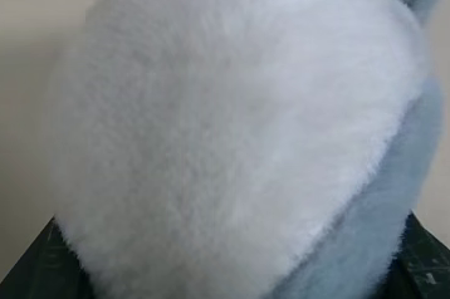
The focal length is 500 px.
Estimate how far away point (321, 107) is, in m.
0.061
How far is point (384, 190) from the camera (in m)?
0.063
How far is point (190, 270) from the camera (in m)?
0.060
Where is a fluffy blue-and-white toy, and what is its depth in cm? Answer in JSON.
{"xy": [249, 145], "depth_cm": 6.0}
